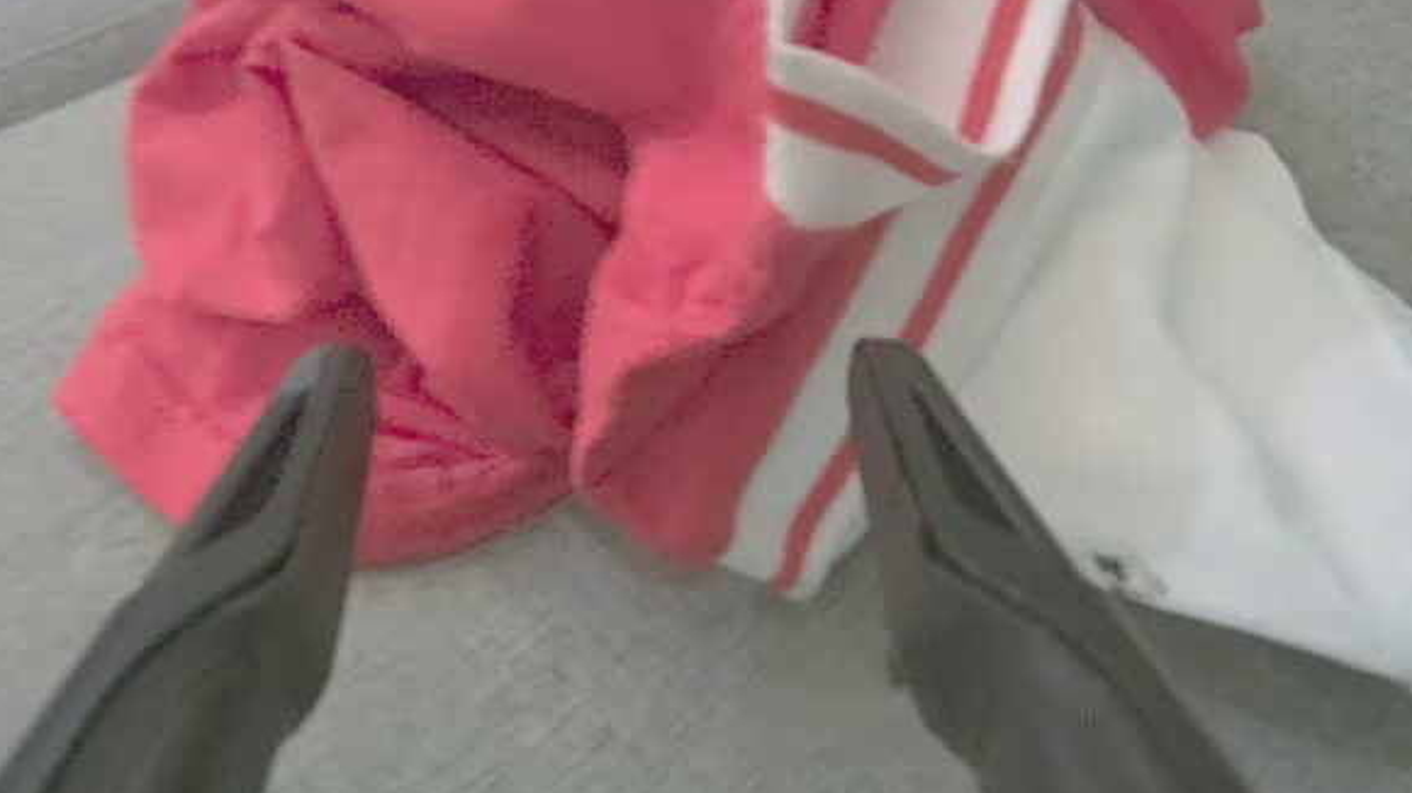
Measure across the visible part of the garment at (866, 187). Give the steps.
Physical span: about 17.9 cm
Edge pixels: (136, 95), (1324, 246)
Apparent span = sqrt((1324 - 136)^2 + (246 - 95)^2) = 1198 px
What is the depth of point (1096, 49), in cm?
15.9
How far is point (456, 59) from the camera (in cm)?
14.1
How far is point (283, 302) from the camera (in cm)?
16.9
